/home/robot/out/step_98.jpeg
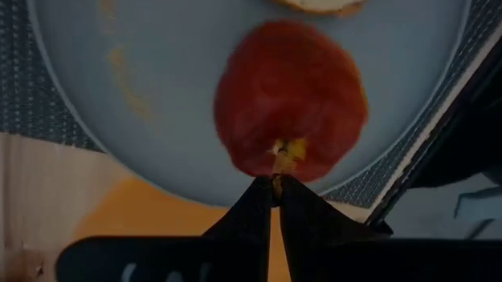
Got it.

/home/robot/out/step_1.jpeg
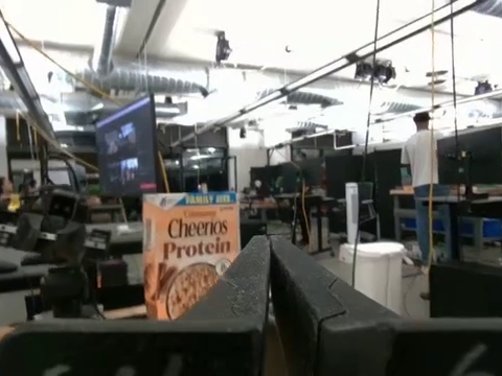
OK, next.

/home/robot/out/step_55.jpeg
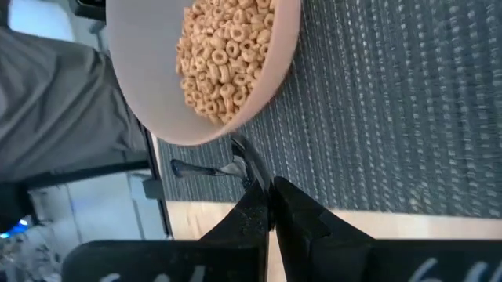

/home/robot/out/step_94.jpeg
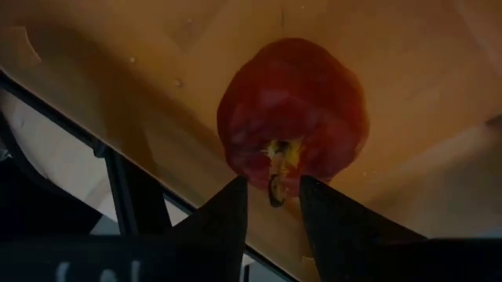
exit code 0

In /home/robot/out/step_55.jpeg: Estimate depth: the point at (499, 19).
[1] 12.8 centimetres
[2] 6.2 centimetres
1
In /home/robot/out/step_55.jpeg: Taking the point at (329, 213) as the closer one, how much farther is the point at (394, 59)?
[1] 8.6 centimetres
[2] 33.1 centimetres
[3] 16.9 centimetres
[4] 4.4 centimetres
1
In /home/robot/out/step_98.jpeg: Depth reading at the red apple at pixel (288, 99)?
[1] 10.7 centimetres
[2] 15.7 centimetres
1
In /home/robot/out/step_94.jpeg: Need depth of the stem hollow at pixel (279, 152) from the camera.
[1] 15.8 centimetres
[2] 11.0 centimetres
2
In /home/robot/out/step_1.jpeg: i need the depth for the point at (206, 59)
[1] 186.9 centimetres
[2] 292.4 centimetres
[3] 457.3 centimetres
3
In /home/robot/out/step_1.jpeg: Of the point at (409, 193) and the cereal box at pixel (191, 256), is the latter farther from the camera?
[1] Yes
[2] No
2
